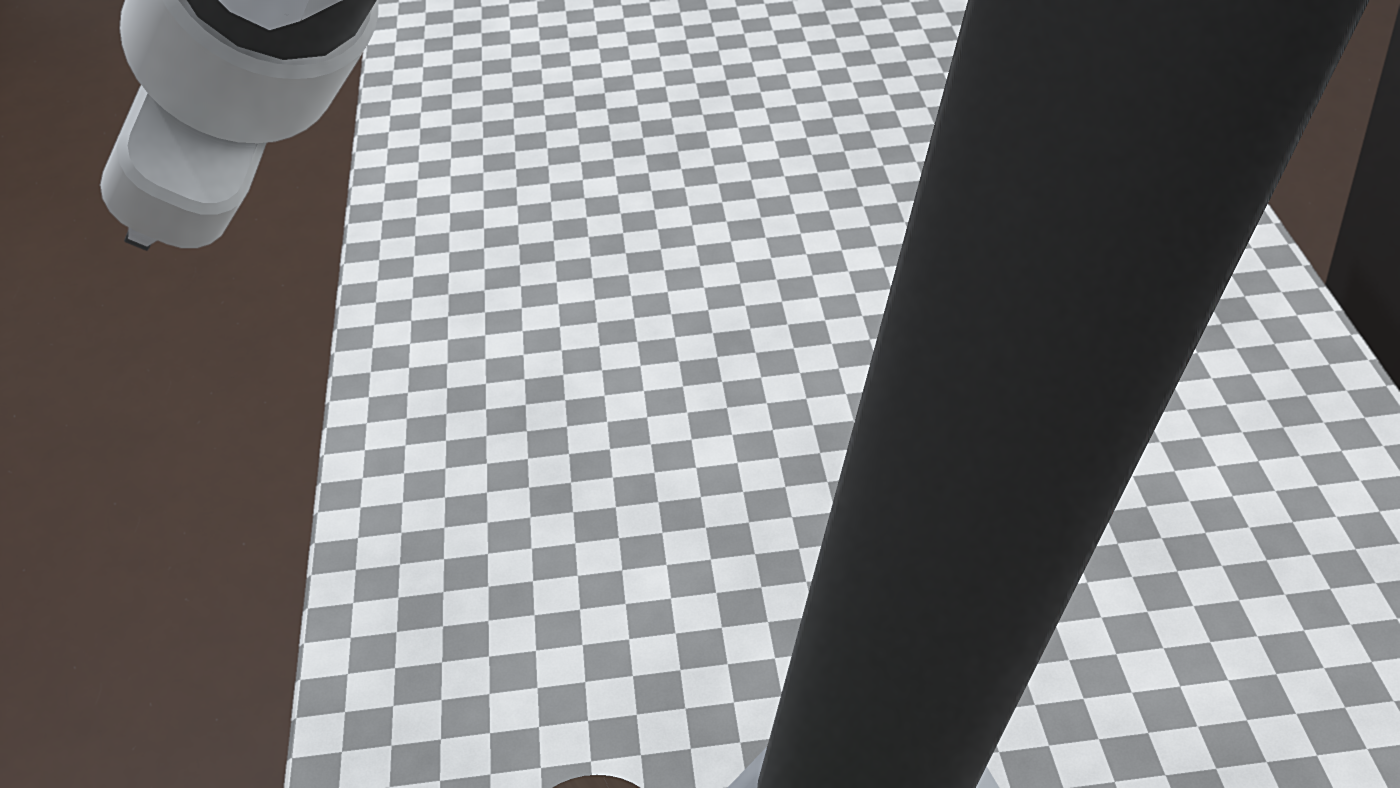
> how far is pixel column 1237, row 312 from pixel column 743, row 774 in real life
(A) 2 inches
(B) 20 inches
(C) 5 inches
(D) 10 inches
(B)
> What's the z-distance of pixel column 1039, row 287 from the camera?
(A) 7 inches
(B) 15 inches
(C) 11 inches
(D) 5 inches
(C)
> Depth to pixel column 743, row 774, please.
(A) 46 inches
(B) 20 inches
(C) 13 inches
(D) 30 inches
(B)
> Depth to pixel column 265, row 11, please.
(A) 16 inches
(B) 31 inches
(A)
> Answer this for the image: pixel column 749, row 352 closer to the camera than pixel column 1115, row 315?
(A) No
(B) Yes
(A)
